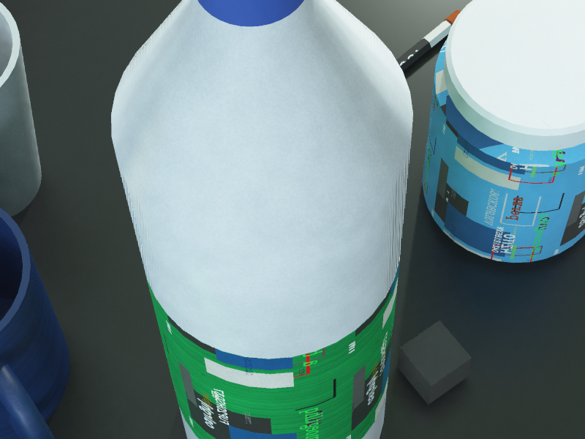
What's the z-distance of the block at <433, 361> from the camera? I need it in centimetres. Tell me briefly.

It's 60.0 centimetres away.

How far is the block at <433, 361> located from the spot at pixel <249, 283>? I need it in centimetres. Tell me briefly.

My estimate is 20.7 centimetres.

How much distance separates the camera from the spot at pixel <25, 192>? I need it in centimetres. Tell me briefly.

Estimated at 65.5 centimetres.

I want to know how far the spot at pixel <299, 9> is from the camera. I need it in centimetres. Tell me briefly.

Roughly 35.3 centimetres from the viewpoint.

